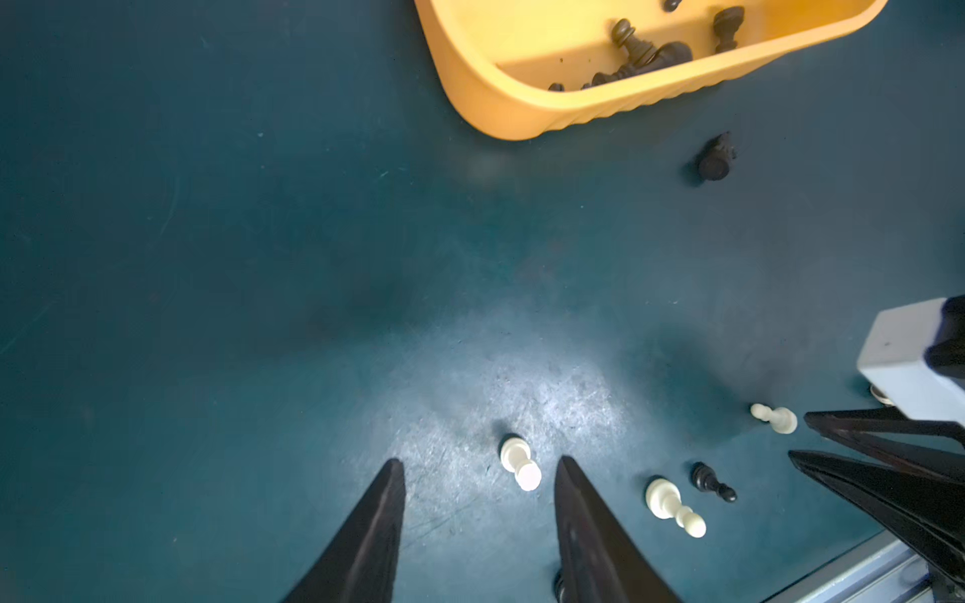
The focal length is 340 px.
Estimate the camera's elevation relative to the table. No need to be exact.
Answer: 0.18 meters
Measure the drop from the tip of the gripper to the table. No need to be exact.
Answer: 0.09 meters
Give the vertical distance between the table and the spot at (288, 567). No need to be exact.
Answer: 0.00 meters
